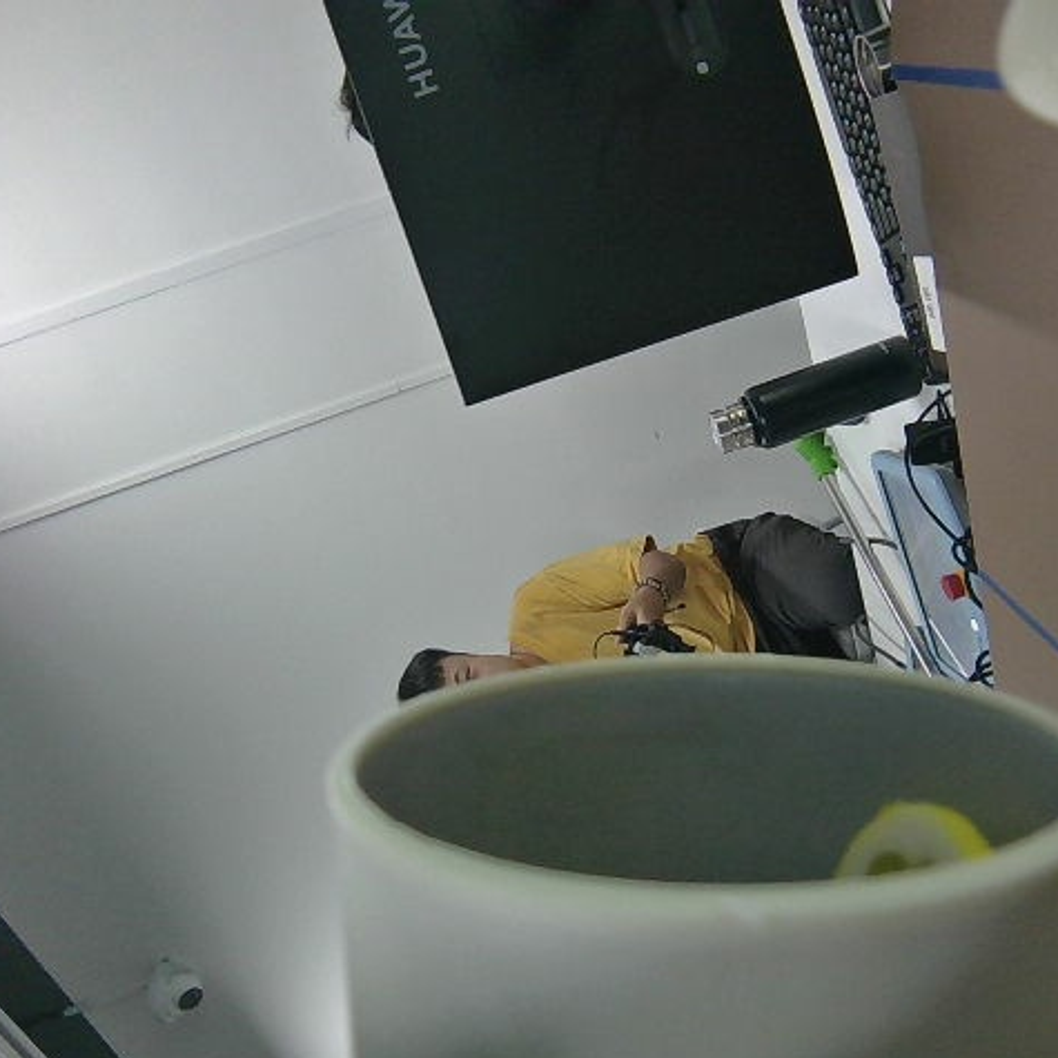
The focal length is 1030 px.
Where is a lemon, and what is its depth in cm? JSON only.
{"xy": [909, 834], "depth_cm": 14.1}
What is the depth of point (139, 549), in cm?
268.9
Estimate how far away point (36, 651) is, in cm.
273.5
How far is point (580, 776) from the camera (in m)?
0.152
